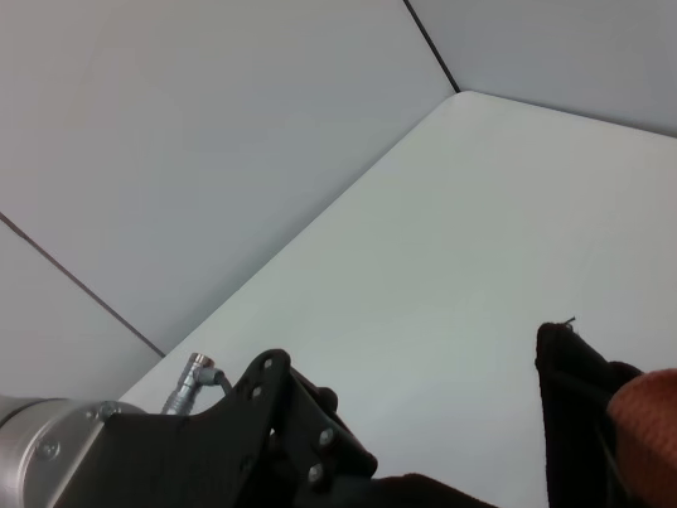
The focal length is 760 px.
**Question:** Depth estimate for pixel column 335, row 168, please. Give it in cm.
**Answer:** 77.9

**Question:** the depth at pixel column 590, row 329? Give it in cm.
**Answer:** 46.6

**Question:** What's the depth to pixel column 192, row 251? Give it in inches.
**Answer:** 29.3

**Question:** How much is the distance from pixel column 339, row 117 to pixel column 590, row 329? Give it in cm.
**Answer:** 38.0

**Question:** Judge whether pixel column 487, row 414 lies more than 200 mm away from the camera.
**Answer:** Yes.

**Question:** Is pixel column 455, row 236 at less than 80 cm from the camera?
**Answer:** Yes.

